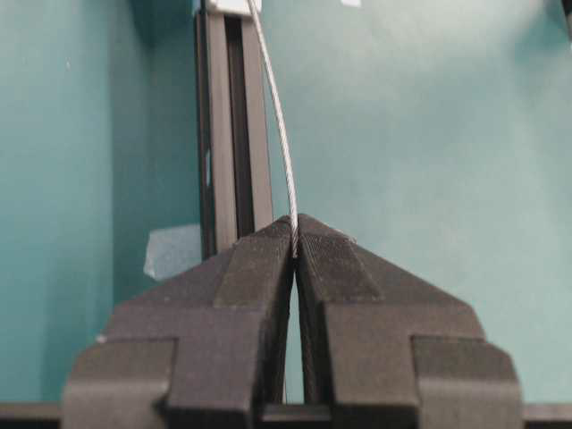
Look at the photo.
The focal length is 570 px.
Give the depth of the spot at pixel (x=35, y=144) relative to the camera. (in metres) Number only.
0.200

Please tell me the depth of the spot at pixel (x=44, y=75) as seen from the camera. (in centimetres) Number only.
20.9

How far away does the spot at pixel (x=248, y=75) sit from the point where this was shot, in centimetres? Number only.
19.3

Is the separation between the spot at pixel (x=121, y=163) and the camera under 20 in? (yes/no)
Yes

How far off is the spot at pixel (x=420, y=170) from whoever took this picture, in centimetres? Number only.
25.1

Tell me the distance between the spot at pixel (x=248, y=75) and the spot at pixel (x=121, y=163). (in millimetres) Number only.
57

